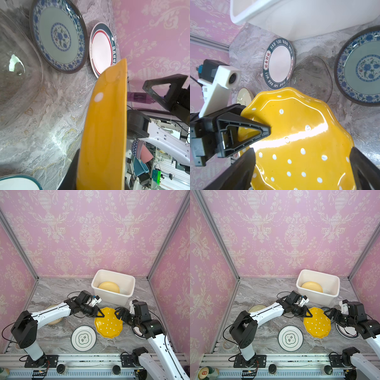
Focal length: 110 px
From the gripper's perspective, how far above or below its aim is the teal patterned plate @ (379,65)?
up: 37 mm
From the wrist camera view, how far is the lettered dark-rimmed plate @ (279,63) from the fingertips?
approx. 371 mm
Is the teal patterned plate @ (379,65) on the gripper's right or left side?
right
